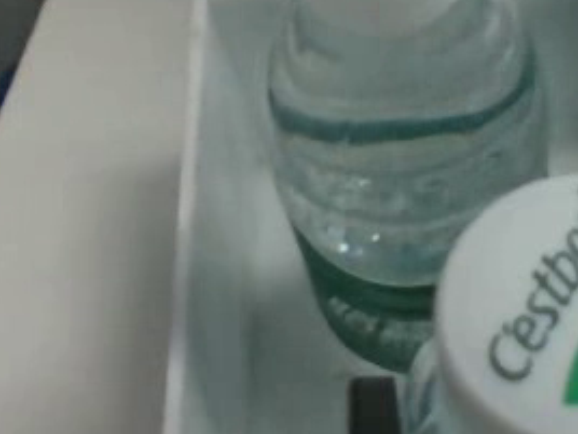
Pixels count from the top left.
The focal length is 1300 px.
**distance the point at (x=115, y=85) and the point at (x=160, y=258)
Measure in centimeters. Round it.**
Between the point at (x=115, y=85) and the point at (x=160, y=258), the distance is 7 cm.

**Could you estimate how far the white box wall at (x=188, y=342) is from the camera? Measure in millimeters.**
Along the camera's viewing axis, the white box wall at (x=188, y=342) is 312 mm out.

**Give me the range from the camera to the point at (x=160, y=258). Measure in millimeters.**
The distance between the lens and the point at (x=160, y=258) is 410 mm.

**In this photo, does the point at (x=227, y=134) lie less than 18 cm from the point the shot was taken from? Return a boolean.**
false

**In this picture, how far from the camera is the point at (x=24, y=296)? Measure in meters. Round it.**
The distance from the camera to the point at (x=24, y=296) is 0.41 m.

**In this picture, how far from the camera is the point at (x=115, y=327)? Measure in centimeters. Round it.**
The point at (x=115, y=327) sits 40 cm from the camera.

